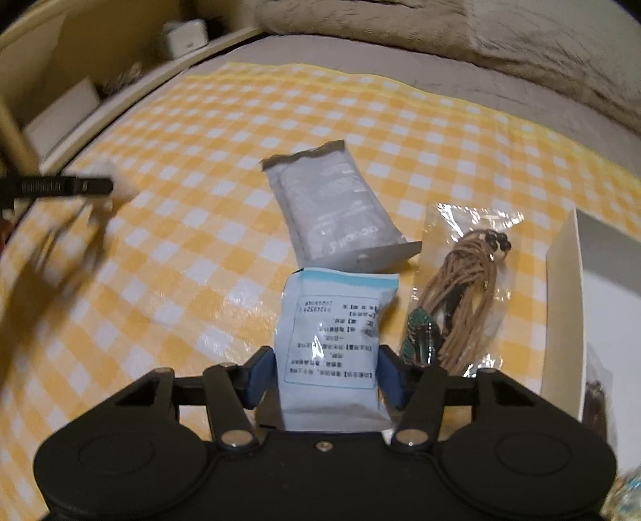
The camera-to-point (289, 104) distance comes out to 33 cm.
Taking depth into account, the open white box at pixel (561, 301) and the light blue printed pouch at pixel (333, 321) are 14 cm apart.
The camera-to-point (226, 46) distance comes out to 51 cm.
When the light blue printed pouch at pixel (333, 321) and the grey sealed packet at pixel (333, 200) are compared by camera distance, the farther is the grey sealed packet.
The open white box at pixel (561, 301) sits 14 cm from the camera.
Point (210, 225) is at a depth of 22 cm.
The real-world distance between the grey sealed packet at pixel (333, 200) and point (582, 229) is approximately 19 cm.
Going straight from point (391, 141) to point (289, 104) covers 15 cm.
